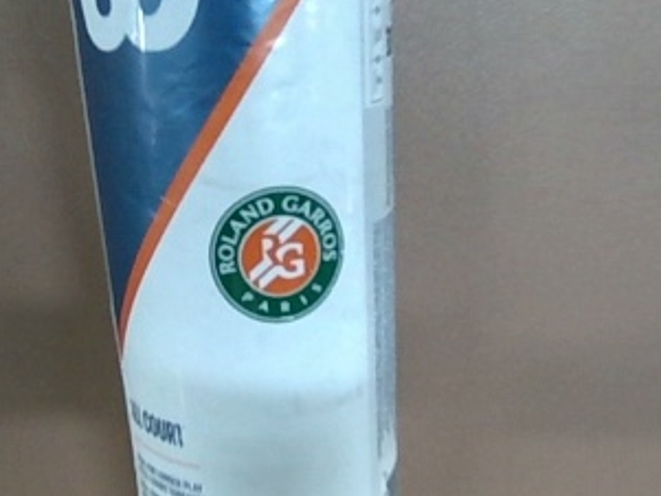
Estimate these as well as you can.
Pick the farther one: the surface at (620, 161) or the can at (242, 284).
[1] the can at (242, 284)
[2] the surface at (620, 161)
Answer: 2
